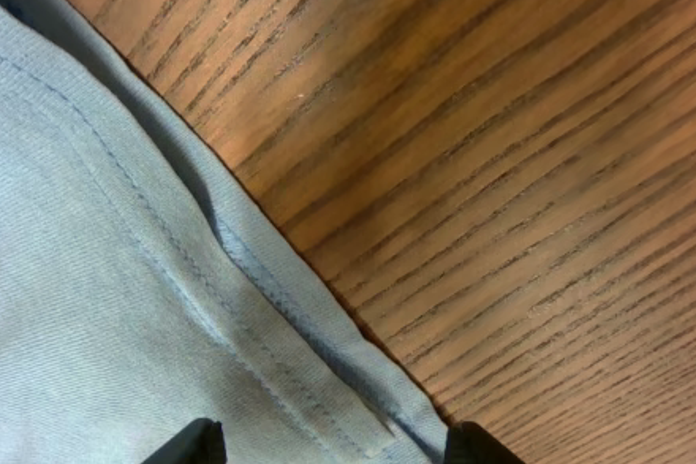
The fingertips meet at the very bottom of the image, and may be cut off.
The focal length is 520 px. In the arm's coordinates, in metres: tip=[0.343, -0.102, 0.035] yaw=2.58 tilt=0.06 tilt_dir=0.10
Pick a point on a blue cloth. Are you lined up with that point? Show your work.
Blue cloth: at (78, 301)
Spot straight below the gripper: (340, 321)
Error right in the image ≈ -0.070 m
Error up in the image ≈ 0.002 m
Image right, in the arm's axes = (cos(yaw), sin(yaw)) = (cos(2.58), sin(2.58)) = (-0.846, 0.533)
Image up, in the arm's axes = (-sin(yaw), cos(yaw)) = (-0.533, -0.846)
Move = error right × image right + error up × image up = -0.070 × (-0.846, 0.533) + 0.002 × (-0.533, -0.846) = (0.058, -0.039) m
Target = tip + move = (0.343, -0.102) + (0.058, -0.039) = (0.401, -0.141) m
Length of the move = √(0.058² + (-0.039)²) = 0.070 m
Lined up (within 0.02 m)? 0.070 ≥ 0.02, so no
